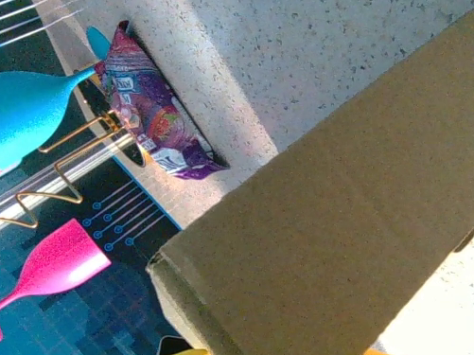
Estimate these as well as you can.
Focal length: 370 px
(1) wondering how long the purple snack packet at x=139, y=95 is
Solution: 0.157 meters.
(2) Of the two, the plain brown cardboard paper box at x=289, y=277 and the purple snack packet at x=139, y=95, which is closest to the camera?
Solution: The plain brown cardboard paper box.
